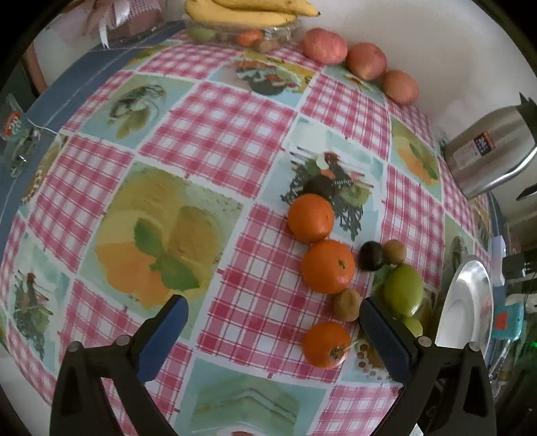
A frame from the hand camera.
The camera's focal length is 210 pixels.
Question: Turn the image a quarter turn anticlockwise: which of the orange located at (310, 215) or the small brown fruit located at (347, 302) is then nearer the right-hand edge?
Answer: The small brown fruit

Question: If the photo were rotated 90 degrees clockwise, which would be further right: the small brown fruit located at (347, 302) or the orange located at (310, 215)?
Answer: The orange

